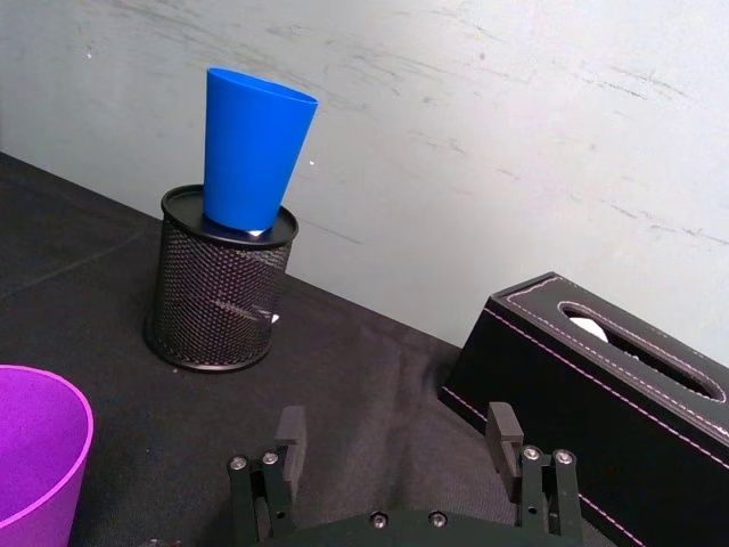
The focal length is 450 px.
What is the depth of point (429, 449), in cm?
29.2
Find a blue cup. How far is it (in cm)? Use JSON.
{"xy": [253, 149], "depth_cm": 23.9}
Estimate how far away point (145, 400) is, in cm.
25.6
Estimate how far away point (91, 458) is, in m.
0.217
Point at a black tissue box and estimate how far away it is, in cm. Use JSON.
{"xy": [592, 365], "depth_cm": 26.4}
